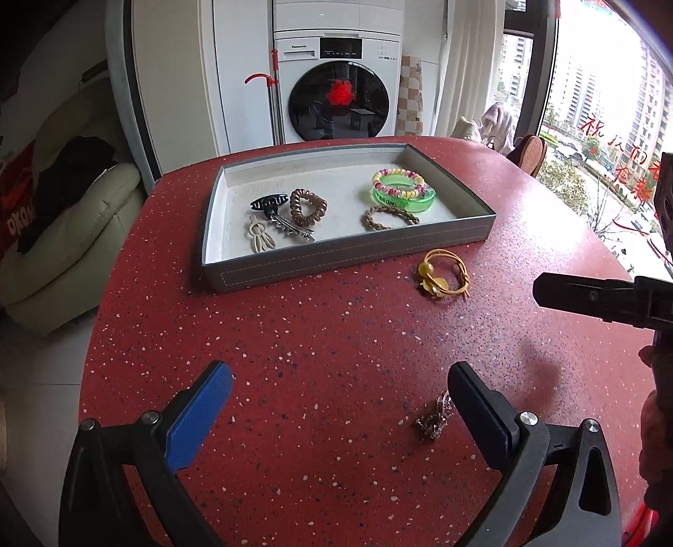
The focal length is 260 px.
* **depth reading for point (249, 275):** 8.0 inches.
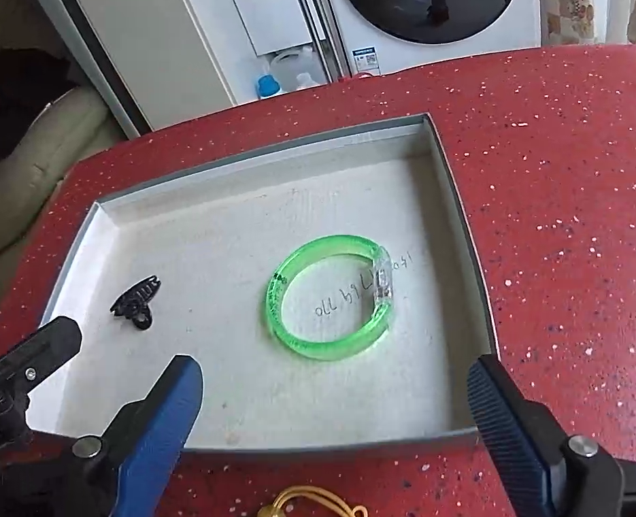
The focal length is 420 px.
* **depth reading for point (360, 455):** 6.7 inches.
